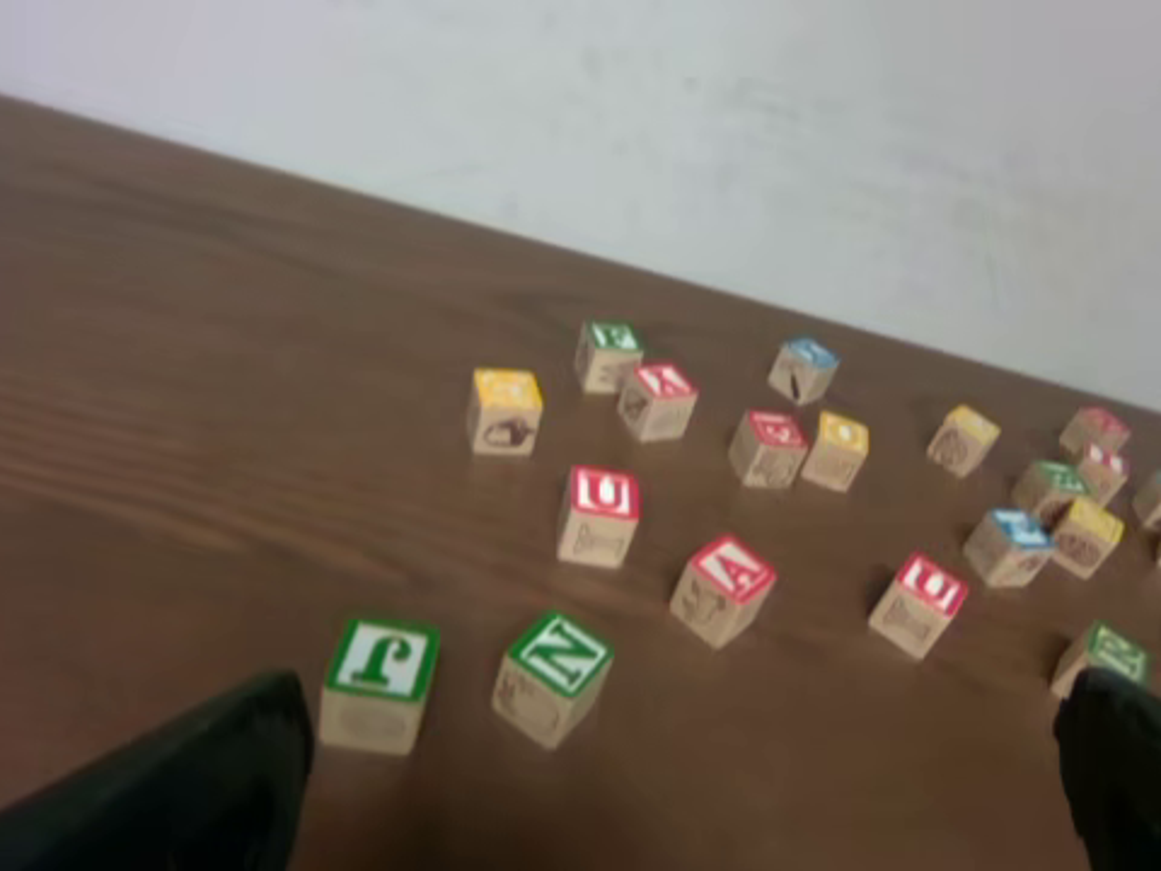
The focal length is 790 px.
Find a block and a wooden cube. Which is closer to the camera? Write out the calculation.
Block: at (557, 664), depth ≈ 26.8 cm
Wooden cube: at (729, 579), depth ≈ 32.6 cm
Depths: 26.8 < 32.6
Closer: block
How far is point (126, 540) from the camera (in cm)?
28.8
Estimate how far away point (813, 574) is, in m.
0.390
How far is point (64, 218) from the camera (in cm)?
43.6
